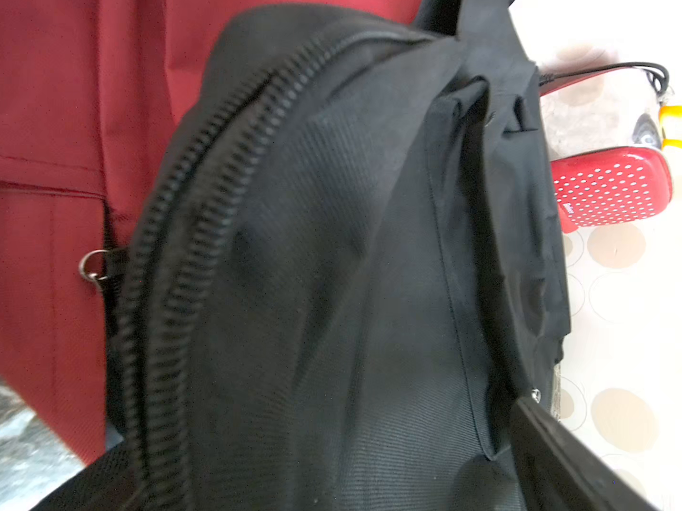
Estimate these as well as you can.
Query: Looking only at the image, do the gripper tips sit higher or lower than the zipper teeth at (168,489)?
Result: higher
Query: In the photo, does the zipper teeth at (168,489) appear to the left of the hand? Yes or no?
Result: yes
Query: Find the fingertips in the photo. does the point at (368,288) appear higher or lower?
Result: higher
